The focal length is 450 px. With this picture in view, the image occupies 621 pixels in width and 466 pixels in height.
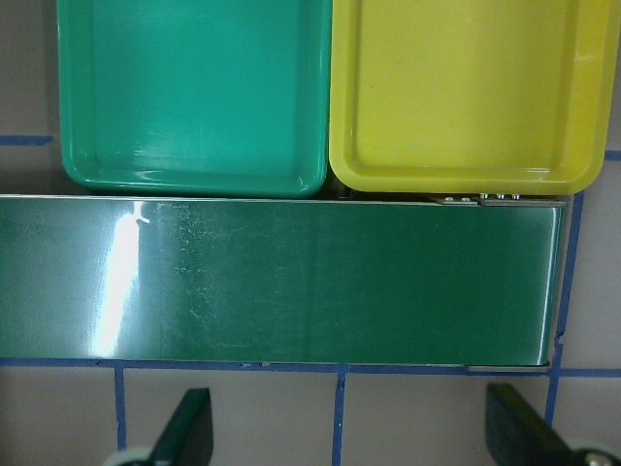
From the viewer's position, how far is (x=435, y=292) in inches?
16.12

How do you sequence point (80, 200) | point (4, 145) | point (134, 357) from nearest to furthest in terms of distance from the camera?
1. point (80, 200)
2. point (134, 357)
3. point (4, 145)

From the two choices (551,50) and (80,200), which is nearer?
(80,200)

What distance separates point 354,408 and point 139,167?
0.348 metres

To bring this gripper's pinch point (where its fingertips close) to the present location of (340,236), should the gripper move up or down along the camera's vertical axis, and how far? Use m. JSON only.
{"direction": "up", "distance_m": 0.055}

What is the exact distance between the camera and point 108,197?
1.291 ft

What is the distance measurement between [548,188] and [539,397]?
242 millimetres

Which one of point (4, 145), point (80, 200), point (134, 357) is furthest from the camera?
point (4, 145)

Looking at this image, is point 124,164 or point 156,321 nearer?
point 156,321

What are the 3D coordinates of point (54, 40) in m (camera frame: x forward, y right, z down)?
(0.435, -0.250, -0.187)

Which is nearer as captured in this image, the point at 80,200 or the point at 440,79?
the point at 80,200

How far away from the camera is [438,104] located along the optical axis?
44.6 cm

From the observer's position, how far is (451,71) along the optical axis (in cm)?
44.1

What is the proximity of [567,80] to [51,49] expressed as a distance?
0.504 metres

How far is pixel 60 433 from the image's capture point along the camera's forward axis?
51.2 cm

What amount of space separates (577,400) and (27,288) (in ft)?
1.920

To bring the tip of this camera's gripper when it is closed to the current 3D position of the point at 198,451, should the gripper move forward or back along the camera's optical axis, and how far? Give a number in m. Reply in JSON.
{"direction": "back", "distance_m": 0.030}

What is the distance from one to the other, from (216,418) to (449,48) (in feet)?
1.519

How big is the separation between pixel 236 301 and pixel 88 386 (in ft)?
0.752

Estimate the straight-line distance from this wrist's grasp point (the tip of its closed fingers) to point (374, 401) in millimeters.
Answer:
374

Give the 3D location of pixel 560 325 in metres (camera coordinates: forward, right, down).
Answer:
(0.492, 0.271, 0.101)

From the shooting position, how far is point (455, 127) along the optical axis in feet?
1.478

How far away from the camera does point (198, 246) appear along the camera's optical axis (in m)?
0.401

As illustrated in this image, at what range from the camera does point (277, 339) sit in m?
0.416

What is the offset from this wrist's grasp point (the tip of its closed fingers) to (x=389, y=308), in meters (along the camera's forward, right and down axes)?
(0.252, 0.059, 0.011)

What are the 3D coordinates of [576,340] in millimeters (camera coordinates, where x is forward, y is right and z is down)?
(497, 292, 118)

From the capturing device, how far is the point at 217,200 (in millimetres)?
394
